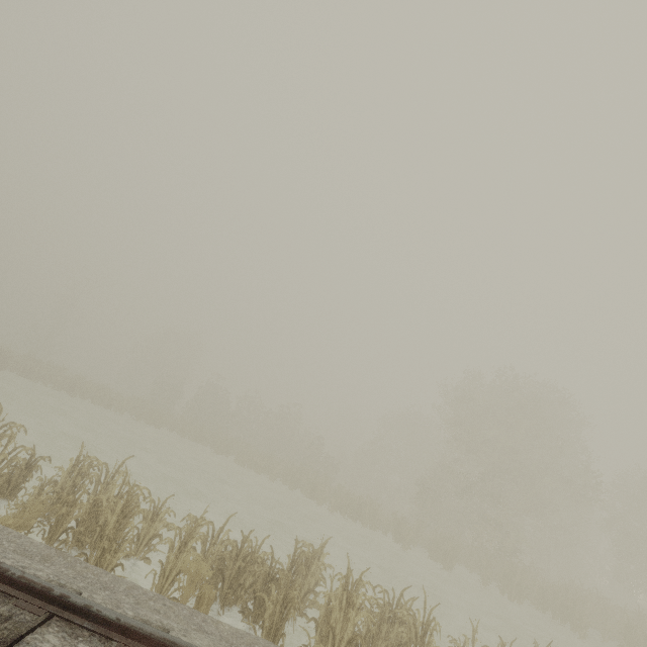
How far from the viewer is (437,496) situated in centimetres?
2480

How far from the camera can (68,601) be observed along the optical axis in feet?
12.1

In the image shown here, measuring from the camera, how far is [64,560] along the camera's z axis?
4.98 metres

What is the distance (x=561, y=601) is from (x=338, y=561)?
13.1 m

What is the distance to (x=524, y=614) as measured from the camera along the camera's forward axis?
16.3m

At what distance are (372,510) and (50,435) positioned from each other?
19083 millimetres

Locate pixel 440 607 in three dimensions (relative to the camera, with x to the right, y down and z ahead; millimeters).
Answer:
(4667, 11334, 12930)

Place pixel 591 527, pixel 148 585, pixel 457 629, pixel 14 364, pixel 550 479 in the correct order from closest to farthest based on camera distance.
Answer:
1. pixel 148 585
2. pixel 457 629
3. pixel 550 479
4. pixel 14 364
5. pixel 591 527

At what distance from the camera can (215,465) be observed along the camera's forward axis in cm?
2584

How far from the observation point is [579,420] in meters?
27.8

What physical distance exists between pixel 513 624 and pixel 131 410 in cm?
3146

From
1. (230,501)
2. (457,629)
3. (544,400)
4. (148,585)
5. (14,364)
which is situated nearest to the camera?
(148,585)

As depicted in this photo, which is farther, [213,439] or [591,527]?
[591,527]

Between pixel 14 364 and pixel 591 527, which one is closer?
pixel 14 364

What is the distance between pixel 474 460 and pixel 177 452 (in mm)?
22329

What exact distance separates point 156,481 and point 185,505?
2.75m

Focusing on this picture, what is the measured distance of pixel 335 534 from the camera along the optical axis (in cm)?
1816

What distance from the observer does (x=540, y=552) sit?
28.6 metres

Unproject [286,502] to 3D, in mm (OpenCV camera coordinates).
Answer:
(-2515, 12229, 22047)

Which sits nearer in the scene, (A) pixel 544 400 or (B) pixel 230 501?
(B) pixel 230 501

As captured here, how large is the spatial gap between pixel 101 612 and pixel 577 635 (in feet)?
76.0

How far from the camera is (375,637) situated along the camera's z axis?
6102 millimetres
